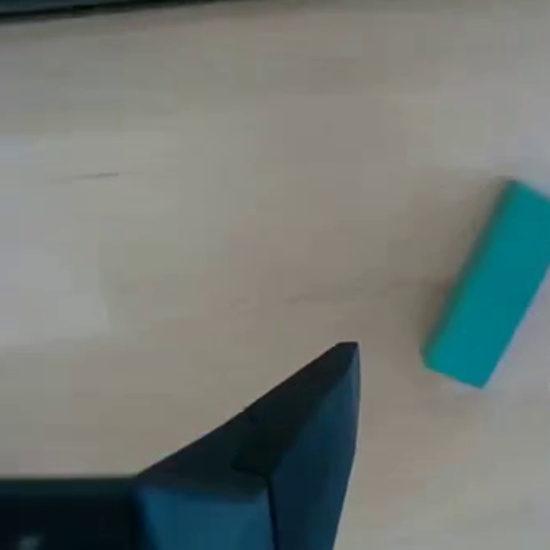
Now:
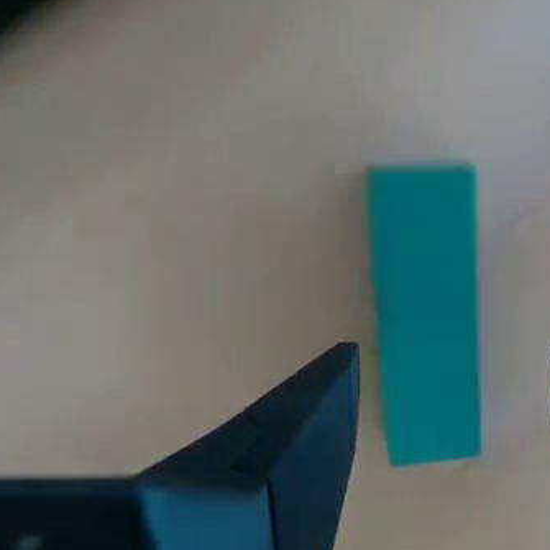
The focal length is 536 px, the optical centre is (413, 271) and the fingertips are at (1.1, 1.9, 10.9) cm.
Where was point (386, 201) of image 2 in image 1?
[513, 208]
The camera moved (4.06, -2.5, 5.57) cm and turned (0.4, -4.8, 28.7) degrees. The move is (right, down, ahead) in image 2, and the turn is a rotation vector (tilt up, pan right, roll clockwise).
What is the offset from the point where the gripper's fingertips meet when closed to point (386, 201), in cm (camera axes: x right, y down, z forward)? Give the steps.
Match in image 1: (513, 208)
Lens distortion: small
Corrected for the turn = (513, 208) rotated by (-0.4, 4.8, -28.7) degrees = (516, 159)
Disparity in x = 516 − 386 = 130 px
Pixels from centre = 516 − 413 = 103 px
Depth = (focal length × move right − pixels from centre × move ahead) / disparity = (536 × 4.06 − 103 × 5.57) / 130 = (2176.16 − 573.71) / 130 = 1602.45 / 130 = 12.3 cm
Right of the camera = (x − centre x) × depth / focal length = (386 − 413) × 12.3 / 536 = -0.6 cm
Down from the camera = (y − centre y) × depth / focal length = (201 − 271) × 12.3 / 536 = -1.6 cm
Offset = (right, down, depth) − fingertips = (-0.6, -1.6, 12.3) − (1.1, 1.9, 10.9) = (-1.7, -3.5, 1.4) cm
Would closing now pinch that exact spot? no
